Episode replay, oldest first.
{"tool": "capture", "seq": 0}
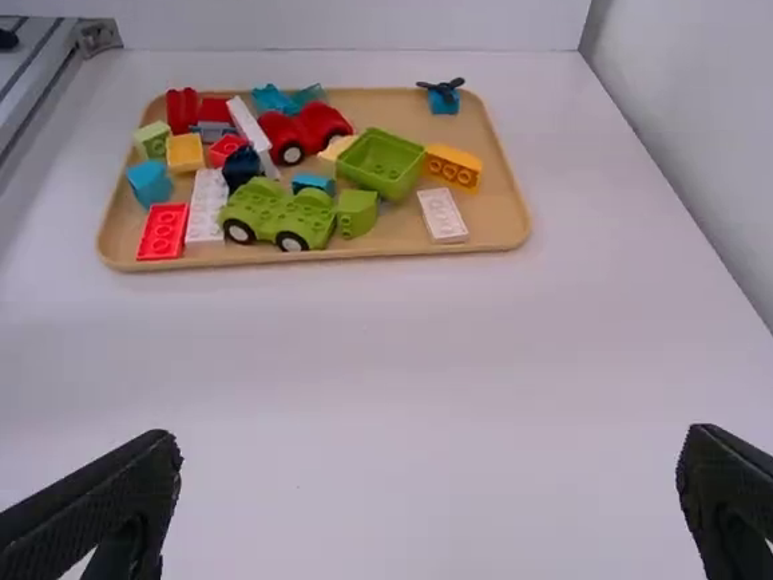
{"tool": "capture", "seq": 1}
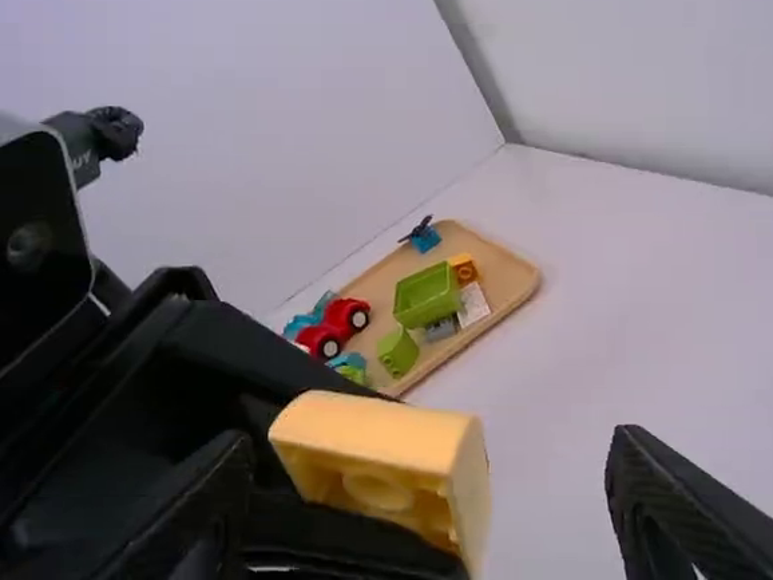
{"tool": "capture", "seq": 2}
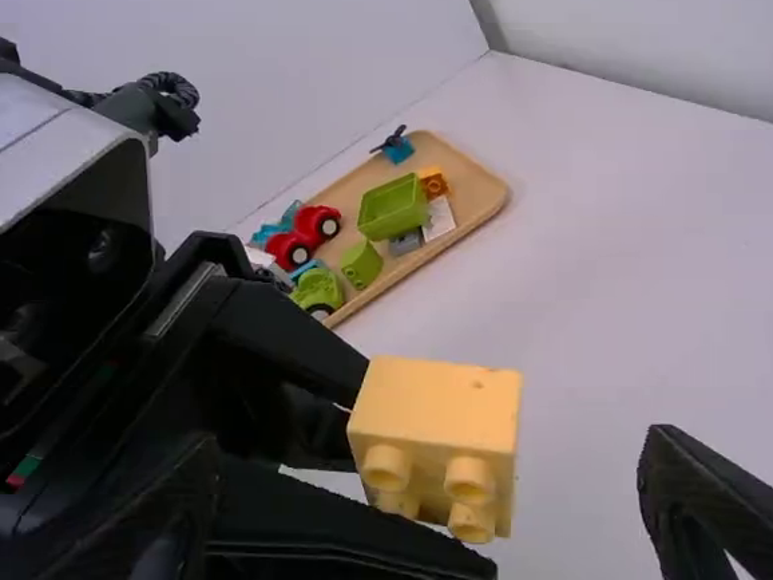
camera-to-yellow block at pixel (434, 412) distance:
4.1 in.
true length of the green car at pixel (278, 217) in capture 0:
3.8 in.
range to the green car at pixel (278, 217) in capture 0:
17.7 in.
